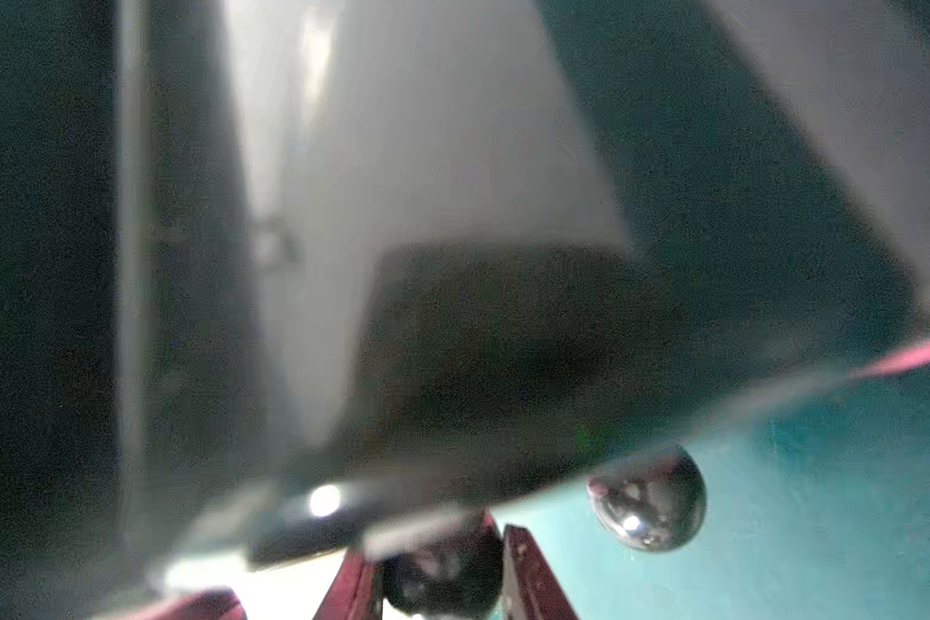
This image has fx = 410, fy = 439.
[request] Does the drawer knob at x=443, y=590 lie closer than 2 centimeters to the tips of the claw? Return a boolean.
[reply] true
